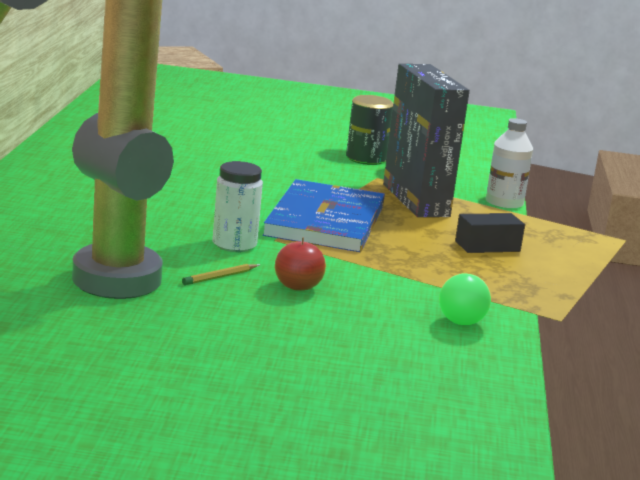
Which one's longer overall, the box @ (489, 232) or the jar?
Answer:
The jar
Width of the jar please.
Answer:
0.06m
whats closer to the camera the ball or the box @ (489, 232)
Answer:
The ball
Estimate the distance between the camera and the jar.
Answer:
1.74m
